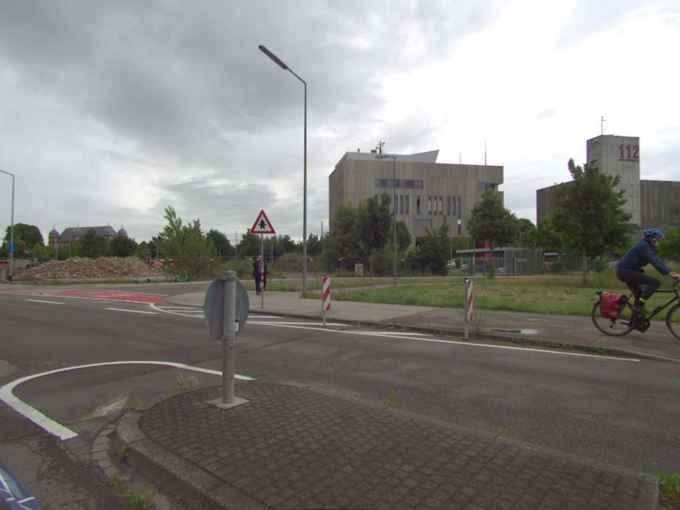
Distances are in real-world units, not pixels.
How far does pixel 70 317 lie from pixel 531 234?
49695 mm

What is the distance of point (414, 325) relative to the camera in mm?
10461

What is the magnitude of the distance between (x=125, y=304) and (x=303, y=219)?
9.66m

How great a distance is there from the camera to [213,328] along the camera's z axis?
36.4 ft

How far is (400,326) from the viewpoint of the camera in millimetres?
10457

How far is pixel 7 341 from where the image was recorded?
357 inches

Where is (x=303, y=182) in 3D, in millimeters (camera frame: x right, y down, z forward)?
(-1437, -2780, 16644)

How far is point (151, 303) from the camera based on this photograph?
2017cm

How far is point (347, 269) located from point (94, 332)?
120 feet

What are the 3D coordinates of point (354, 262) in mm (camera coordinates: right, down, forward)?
(1541, 836, 45534)

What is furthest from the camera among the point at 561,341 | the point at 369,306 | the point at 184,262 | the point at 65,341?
the point at 184,262

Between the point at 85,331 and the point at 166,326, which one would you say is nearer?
the point at 85,331

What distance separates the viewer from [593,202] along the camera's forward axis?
75.9 feet

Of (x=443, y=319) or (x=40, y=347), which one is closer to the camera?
(x=40, y=347)

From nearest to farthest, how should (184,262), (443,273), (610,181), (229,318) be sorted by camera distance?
1. (229,318)
2. (610,181)
3. (184,262)
4. (443,273)

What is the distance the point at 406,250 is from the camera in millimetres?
54704

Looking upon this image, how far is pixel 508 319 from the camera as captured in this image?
36.9 feet

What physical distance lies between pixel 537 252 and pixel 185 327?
154 ft

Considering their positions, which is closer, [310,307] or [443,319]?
[443,319]

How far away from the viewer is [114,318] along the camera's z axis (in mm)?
13372

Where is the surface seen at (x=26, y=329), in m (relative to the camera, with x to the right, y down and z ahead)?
(-8.28, 1.91, 10.98)

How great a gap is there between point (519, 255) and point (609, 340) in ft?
159

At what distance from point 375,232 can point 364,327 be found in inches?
817
